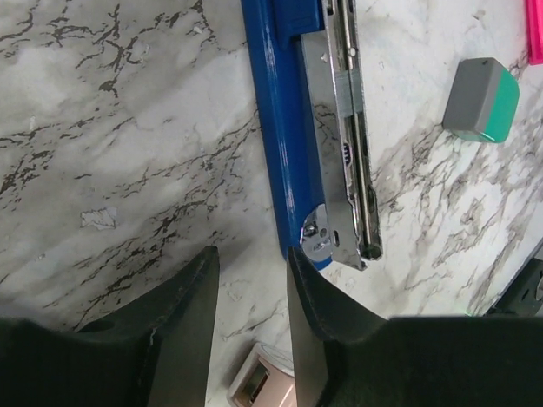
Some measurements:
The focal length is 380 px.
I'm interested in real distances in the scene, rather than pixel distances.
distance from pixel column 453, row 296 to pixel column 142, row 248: 26 cm
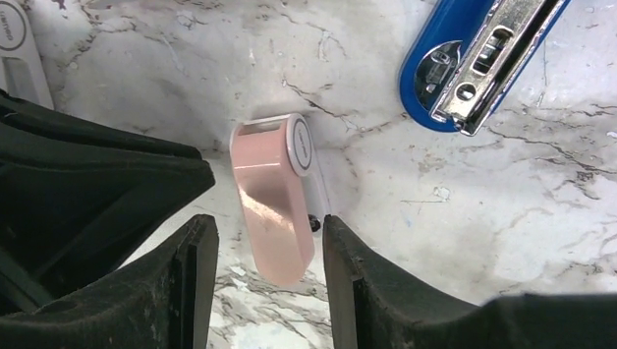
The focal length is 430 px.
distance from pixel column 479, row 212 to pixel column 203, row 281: 12 cm
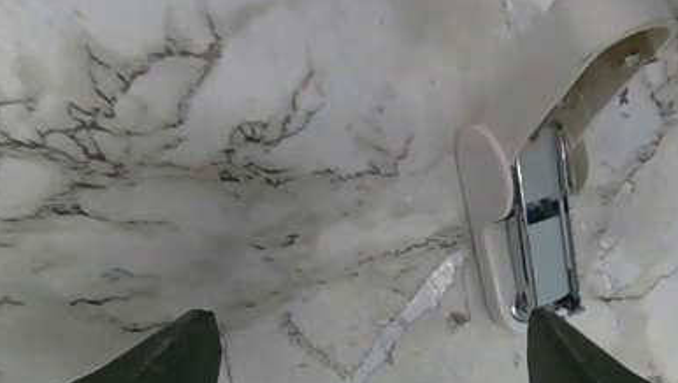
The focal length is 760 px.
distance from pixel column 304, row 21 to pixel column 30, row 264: 9 cm
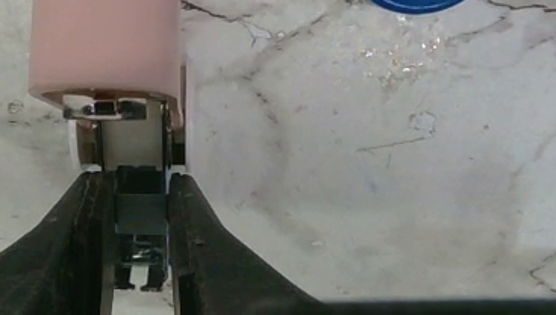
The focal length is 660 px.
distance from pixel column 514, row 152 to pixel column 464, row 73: 3 cm
